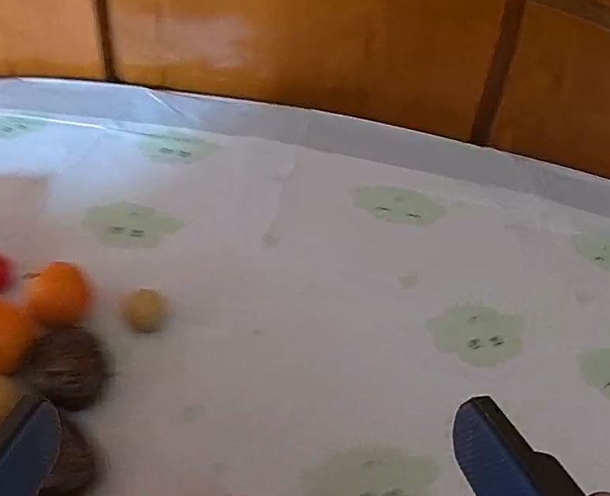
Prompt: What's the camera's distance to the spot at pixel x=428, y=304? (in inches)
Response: 11.7 inches

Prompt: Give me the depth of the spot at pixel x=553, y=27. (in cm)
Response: 36.1 centimeters

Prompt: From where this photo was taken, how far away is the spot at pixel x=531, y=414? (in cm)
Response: 24.7 centimeters

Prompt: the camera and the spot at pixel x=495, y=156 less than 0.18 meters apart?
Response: no

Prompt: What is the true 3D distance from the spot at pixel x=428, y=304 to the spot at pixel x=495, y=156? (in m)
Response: 0.201 meters

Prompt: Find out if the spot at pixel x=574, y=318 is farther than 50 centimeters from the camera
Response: no

